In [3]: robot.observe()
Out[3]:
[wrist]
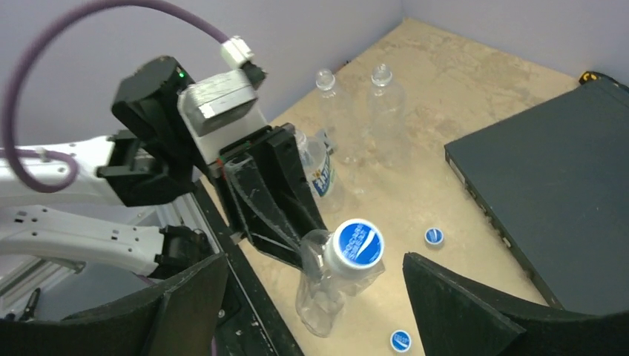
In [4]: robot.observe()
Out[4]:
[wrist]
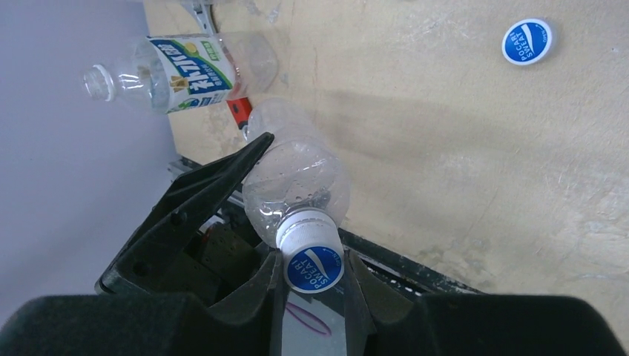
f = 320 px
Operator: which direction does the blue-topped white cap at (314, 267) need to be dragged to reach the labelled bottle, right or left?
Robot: left
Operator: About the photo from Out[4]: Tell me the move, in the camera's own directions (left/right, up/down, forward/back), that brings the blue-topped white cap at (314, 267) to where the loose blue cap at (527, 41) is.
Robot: right: 141 mm, up: 130 mm and forward: 73 mm
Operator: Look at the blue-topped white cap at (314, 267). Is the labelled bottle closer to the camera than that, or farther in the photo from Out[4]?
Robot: farther
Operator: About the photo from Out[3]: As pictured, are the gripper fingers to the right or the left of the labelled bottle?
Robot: left
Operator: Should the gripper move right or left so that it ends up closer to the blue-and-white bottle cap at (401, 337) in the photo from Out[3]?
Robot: right
